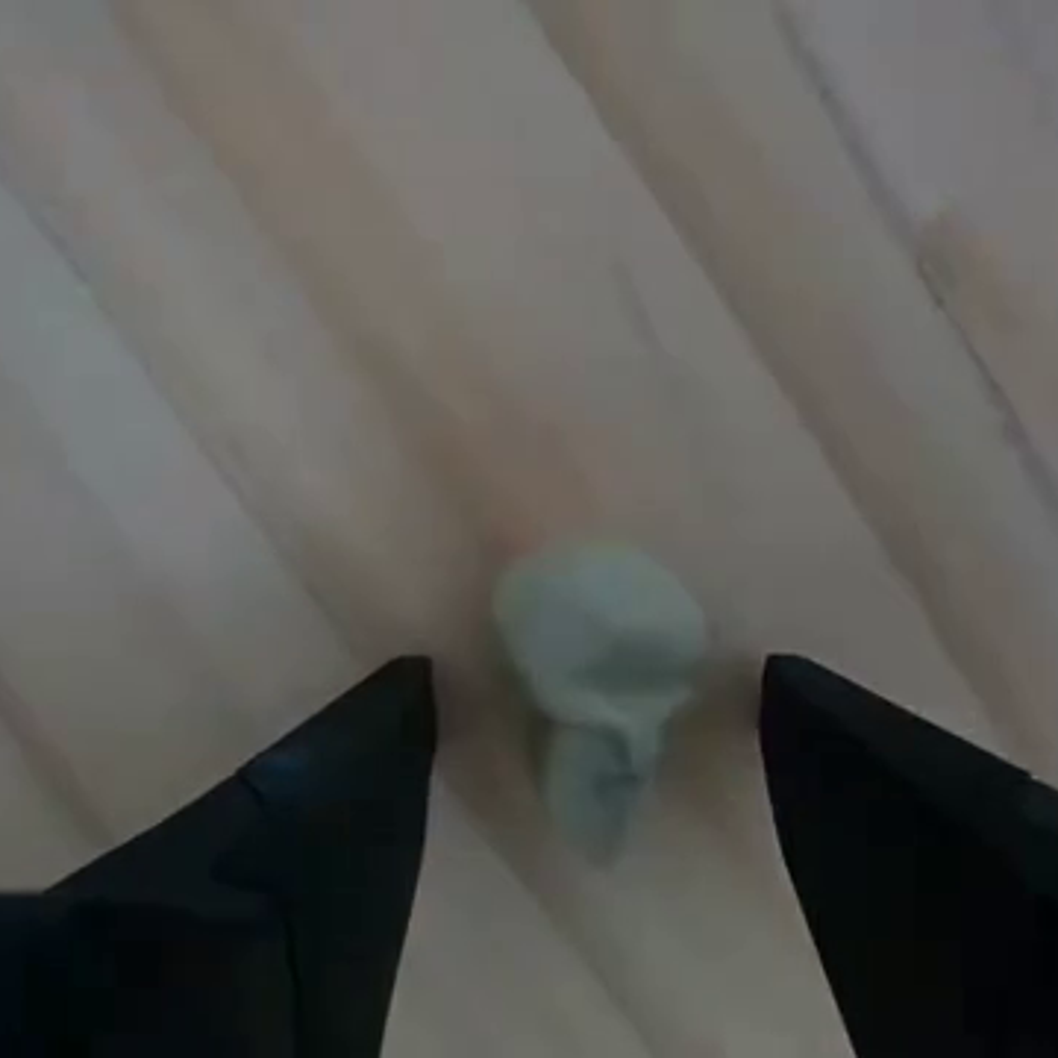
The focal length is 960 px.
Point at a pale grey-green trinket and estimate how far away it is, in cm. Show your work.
Pixel: (598, 662)
Edges: (541, 715), (702, 670)
Apparent size = √((702 - 541)² + (715 - 670)²) = 167 px
Physical size ≈ 1.9 cm
Depth = focal length · physical size / apparent size = 960 · 1.9 / 167 = 10.9 cm
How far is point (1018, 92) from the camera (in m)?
0.10
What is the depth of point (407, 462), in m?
0.11
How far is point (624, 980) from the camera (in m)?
0.11
